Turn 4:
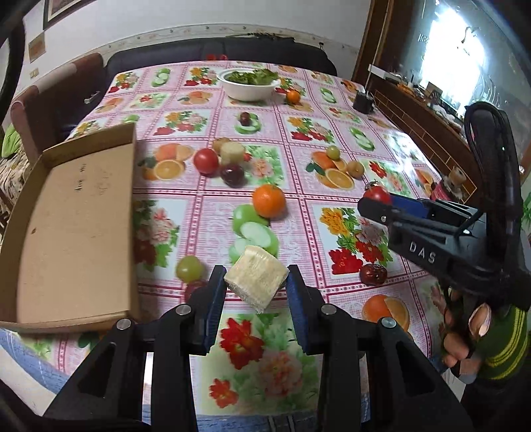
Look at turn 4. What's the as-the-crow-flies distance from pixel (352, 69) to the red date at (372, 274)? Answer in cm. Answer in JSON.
{"estimate_cm": 190.0}

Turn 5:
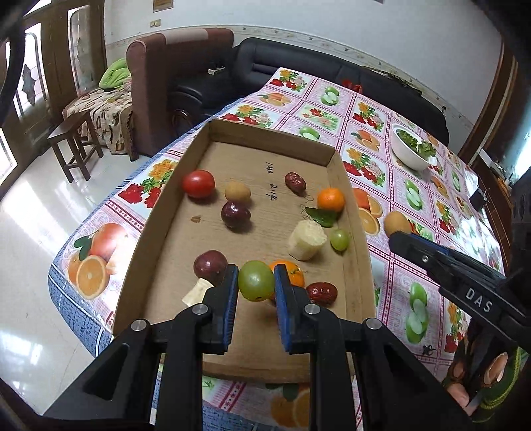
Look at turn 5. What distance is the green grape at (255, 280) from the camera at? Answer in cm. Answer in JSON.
{"estimate_cm": 11.4}

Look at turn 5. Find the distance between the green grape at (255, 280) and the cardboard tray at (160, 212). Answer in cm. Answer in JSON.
{"estimate_cm": 12.1}

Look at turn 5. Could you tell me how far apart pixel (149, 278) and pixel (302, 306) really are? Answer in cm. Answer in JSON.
{"estimate_cm": 14.4}

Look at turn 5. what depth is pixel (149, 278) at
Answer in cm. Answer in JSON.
{"estimate_cm": 16.3}

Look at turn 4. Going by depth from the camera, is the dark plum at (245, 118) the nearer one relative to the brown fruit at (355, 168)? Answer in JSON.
{"estimate": false}

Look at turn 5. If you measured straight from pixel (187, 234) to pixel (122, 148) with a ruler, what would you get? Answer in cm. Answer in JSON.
{"estimate_cm": 166.3}

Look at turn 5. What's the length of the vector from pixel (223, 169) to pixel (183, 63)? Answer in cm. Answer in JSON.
{"estimate_cm": 131.8}

